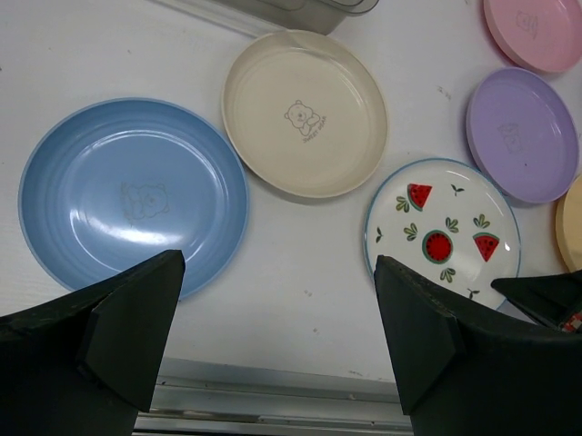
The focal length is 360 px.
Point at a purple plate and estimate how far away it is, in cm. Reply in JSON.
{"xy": [522, 135], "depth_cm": 51.9}
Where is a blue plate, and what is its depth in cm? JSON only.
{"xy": [134, 179], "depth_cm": 34.6}
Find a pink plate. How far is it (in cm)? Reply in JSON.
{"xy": [538, 32], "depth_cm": 56.4}
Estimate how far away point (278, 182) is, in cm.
39.5
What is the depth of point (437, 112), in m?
0.480
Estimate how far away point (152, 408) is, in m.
0.331
